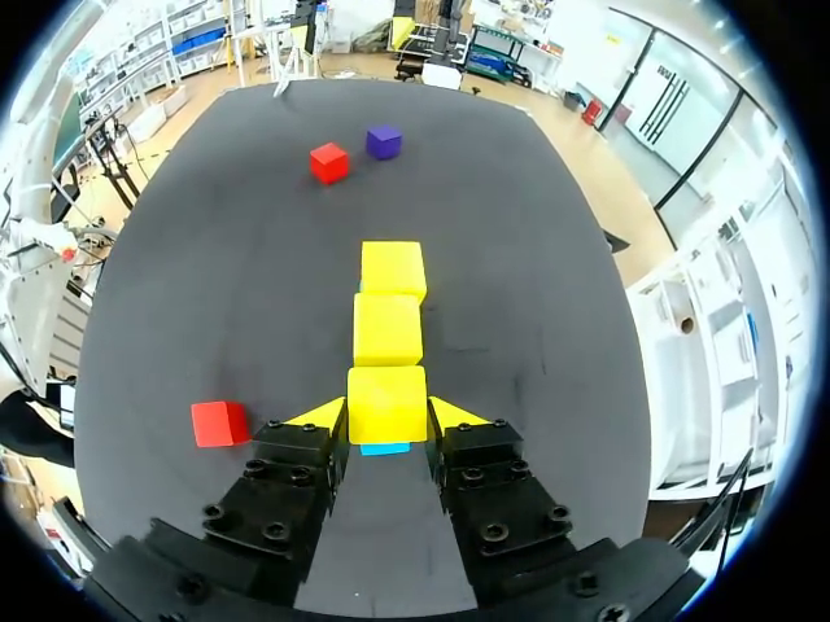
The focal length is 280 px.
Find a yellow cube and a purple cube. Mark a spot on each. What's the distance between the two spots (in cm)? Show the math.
Yellow cube: at (387, 395), depth ≈ 10.4 cm
Purple cube: at (384, 139), depth ≈ 27.4 cm
Offset in the image plane ≈ 22.4 cm
Depth offset = 27.4 − 10.4 = 17.0 cm
Straight-line distance = √(offset in the image plane² + depth offset²) = √(22.4² + 17.0²) = 28.1 cm
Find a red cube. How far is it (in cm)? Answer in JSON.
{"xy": [221, 426], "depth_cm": 13.5}
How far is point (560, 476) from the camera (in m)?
0.17
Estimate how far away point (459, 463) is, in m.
0.07
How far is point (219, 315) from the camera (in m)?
0.19
